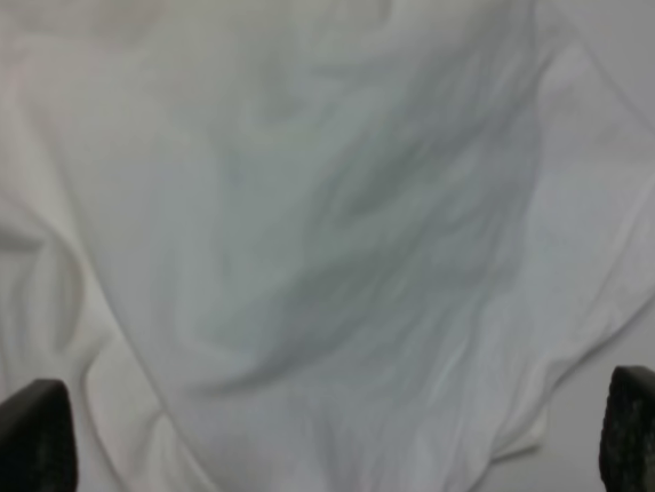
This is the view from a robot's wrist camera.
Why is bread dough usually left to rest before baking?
Resting lets the yeast produce gas that makes the dough rise.
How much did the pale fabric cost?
The photo can't tell us what the fabric cost.
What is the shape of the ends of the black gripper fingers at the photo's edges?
Blunt and rounded
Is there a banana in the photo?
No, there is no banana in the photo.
Can you tell how far the spot located at (330, 235) is from the camera?
about 234 millimetres
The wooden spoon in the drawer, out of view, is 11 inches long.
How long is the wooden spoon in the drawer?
11 inches
